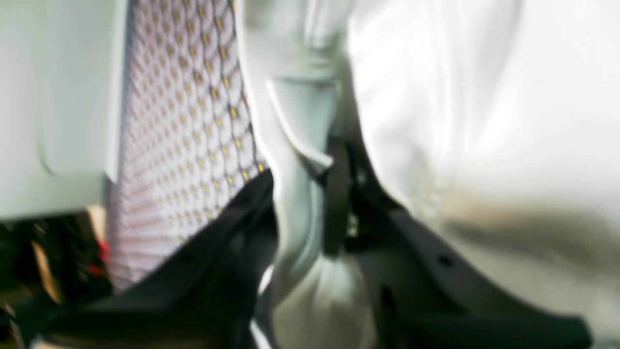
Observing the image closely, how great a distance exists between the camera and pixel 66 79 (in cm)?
51.8

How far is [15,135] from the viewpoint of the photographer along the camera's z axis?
20.65 inches

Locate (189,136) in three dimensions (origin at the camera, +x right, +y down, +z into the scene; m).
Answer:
(-0.131, -0.042, 0.273)

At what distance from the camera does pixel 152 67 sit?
343 millimetres

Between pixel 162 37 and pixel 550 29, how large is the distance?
0.362 m

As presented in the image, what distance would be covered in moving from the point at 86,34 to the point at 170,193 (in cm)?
42.5

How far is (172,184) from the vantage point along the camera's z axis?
0.317 meters

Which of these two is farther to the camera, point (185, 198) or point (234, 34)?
point (185, 198)

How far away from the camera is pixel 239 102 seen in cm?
20.6

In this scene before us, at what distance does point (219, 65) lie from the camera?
8.70 inches

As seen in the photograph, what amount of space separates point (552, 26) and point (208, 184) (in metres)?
0.251

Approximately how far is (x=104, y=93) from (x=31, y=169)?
0.786 ft

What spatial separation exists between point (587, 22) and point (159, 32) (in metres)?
0.384

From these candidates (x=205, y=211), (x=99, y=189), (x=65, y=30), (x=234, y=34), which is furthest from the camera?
(x=99, y=189)

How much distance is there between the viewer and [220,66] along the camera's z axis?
0.725ft

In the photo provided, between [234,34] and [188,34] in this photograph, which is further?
[188,34]

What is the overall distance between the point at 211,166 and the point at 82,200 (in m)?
0.661

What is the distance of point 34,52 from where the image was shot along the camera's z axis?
1.546 feet

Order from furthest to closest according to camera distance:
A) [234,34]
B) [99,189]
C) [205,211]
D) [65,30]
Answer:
[99,189], [65,30], [205,211], [234,34]

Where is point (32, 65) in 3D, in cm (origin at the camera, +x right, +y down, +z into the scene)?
(-52.9, -20.9, 48.0)

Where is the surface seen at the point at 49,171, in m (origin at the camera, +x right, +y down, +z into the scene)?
(-0.607, -0.013, 0.592)

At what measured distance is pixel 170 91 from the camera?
0.991ft

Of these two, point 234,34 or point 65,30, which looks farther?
point 65,30
